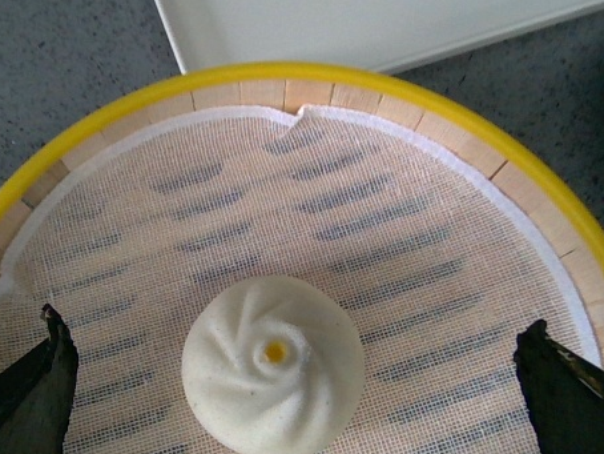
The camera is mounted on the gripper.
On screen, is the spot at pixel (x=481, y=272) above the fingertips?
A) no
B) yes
B
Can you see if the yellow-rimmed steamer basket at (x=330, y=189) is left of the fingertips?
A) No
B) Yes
A
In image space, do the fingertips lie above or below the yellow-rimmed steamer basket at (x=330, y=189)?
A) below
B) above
A
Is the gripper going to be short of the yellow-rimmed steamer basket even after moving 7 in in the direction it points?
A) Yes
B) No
B
